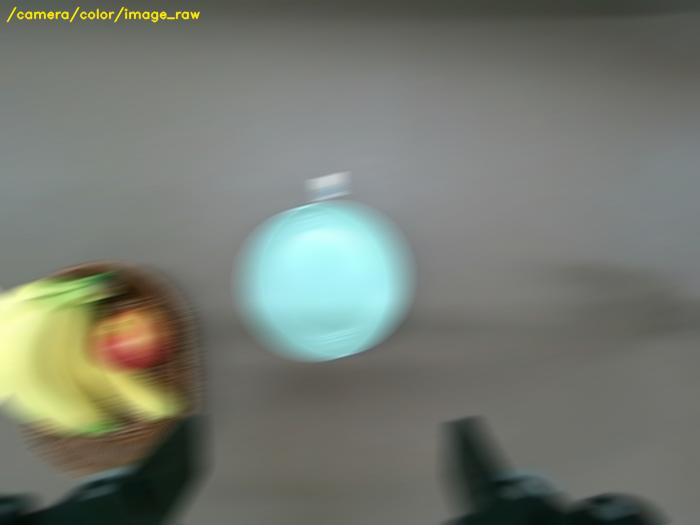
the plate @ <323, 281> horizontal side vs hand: left
